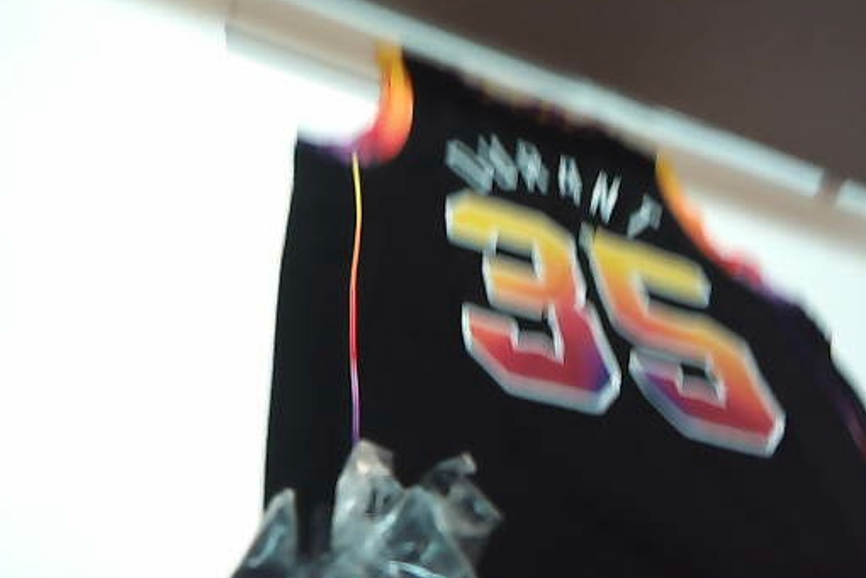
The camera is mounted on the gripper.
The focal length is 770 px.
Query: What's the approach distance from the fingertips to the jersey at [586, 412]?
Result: 10.0 inches.
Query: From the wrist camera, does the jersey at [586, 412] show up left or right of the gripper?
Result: Right.
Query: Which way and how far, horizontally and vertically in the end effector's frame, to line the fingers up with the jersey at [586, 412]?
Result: 4.7 inches to the right and 8.4 inches down.
